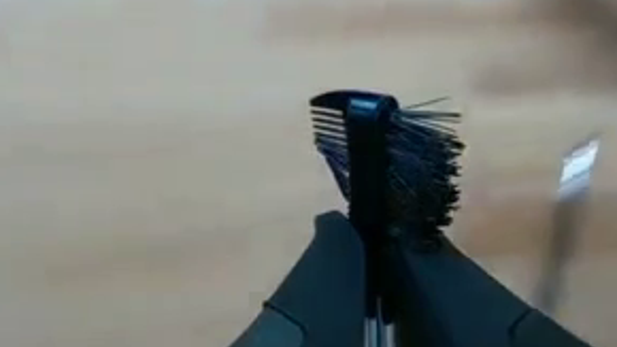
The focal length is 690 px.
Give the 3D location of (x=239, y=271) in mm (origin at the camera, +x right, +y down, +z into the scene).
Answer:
(-29, 41, 297)

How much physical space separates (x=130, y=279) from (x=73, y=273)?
0.074ft

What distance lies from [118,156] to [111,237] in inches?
1.42

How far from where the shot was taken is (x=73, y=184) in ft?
0.953

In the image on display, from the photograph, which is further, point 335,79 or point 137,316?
point 335,79

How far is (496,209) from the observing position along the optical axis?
1.132ft

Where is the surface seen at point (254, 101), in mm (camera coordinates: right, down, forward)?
(-26, -35, 328)

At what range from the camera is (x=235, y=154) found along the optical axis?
1.037ft

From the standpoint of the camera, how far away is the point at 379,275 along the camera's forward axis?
0.093 metres

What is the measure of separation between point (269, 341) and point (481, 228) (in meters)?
0.286

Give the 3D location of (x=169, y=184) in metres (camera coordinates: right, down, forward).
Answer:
(-0.061, 0.004, 0.302)

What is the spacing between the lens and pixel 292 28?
350mm

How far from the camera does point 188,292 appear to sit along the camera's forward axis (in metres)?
0.288

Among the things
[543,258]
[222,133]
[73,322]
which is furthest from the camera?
[543,258]

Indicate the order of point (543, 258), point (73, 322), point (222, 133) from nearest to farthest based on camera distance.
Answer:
point (73, 322) → point (222, 133) → point (543, 258)

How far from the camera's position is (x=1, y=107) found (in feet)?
0.963

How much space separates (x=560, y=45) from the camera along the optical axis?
398mm

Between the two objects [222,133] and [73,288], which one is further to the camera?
[222,133]

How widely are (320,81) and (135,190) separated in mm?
106

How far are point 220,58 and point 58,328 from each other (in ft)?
0.464

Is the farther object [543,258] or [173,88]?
[543,258]

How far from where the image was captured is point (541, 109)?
0.376 meters

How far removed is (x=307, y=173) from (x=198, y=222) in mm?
56
